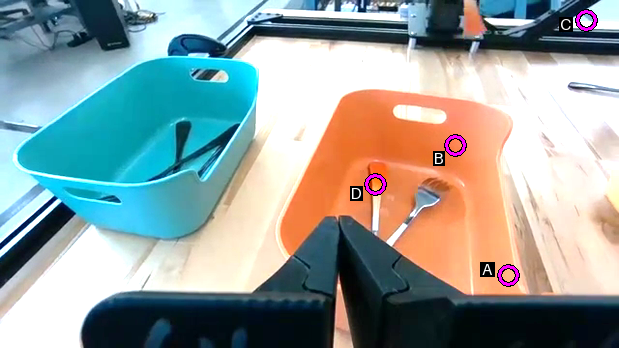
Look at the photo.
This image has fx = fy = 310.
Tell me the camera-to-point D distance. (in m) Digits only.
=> 0.300
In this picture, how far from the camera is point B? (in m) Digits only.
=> 0.296
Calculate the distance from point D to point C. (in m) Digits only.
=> 0.659
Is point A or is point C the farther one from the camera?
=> point C
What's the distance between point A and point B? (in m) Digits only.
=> 0.139
